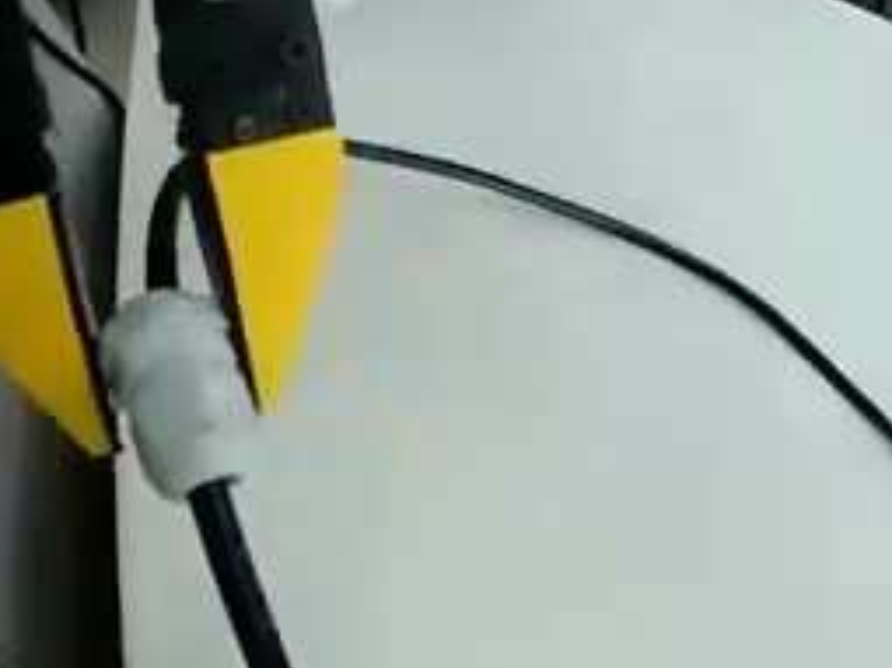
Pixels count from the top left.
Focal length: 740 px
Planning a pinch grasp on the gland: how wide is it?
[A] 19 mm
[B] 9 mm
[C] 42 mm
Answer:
[A]
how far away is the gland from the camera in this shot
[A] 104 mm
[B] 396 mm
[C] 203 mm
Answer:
[A]
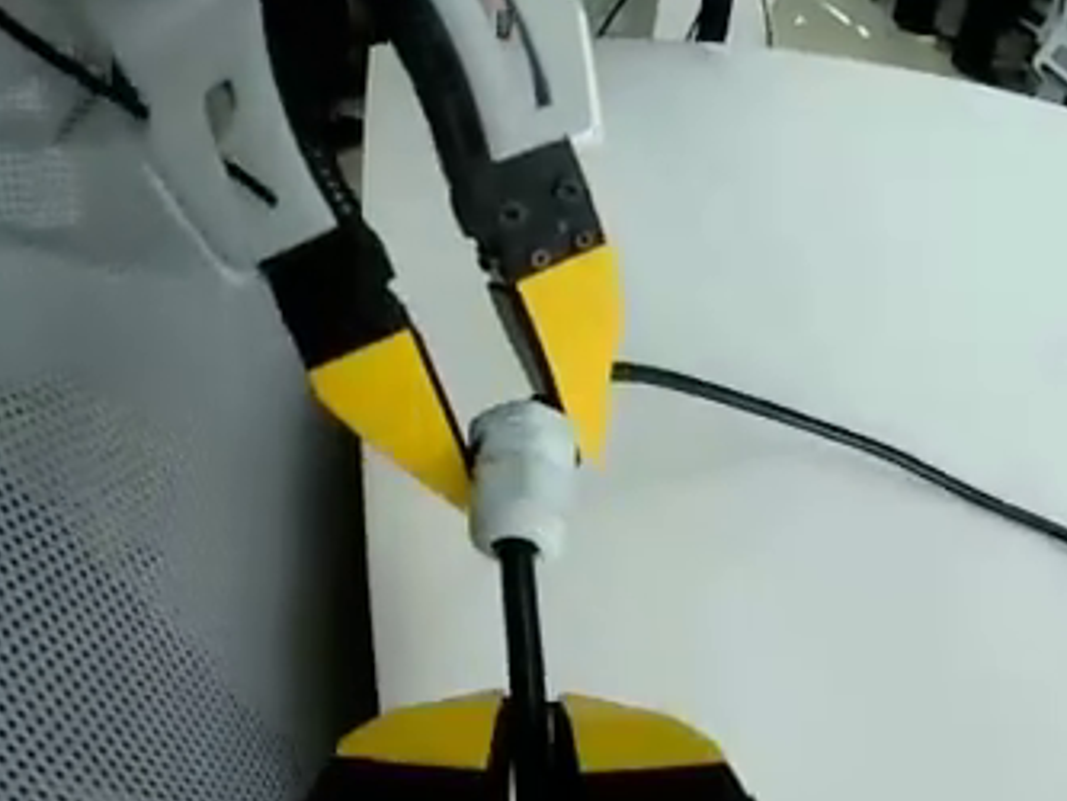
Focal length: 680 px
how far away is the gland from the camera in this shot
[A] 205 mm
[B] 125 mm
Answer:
[B]
